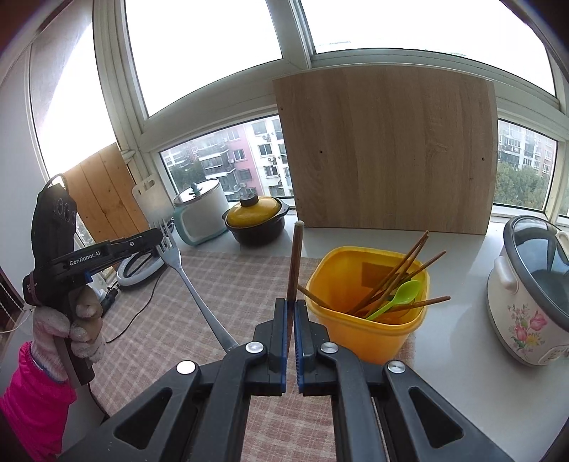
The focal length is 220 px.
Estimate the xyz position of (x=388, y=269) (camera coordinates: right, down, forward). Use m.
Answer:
(0.144, 0.032, 0.286)

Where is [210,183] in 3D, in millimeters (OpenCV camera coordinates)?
(-252, -210, 677)

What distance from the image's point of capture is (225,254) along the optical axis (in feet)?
1.969

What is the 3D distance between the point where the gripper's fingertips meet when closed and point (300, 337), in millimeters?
41

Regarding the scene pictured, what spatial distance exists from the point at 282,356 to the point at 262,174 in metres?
0.719

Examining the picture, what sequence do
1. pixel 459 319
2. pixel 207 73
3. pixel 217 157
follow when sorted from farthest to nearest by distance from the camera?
pixel 217 157, pixel 207 73, pixel 459 319

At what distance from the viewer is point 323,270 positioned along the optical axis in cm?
29.4

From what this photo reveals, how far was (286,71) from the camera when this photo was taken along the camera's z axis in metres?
0.415

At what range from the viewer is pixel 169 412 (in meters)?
0.043

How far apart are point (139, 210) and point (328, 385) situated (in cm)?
93.6

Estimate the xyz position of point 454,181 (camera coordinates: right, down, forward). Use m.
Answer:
(0.405, -0.158, 0.396)

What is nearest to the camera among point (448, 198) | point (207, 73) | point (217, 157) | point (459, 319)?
point (459, 319)

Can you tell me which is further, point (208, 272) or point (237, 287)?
point (208, 272)

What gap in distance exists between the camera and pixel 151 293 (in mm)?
535

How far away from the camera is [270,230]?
0.569 metres

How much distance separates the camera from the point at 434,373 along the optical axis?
238 millimetres

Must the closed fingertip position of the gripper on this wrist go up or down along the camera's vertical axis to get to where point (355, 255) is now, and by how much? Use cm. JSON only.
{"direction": "up", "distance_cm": 2.5}

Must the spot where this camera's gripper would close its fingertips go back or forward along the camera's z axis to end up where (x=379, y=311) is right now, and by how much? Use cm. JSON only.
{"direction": "forward", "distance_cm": 12.0}

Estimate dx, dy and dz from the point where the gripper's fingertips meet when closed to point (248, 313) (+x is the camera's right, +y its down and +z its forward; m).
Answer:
(-0.078, 0.098, 0.294)

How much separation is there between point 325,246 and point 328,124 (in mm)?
298

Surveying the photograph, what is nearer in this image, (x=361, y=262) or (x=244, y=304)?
(x=361, y=262)

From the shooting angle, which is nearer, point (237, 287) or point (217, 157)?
point (237, 287)

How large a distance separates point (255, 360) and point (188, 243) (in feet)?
2.127

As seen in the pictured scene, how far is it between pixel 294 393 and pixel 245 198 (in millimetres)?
469

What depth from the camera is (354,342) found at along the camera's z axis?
0.809 ft

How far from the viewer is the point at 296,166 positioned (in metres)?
0.533

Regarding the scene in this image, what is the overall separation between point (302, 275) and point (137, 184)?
31.64 inches
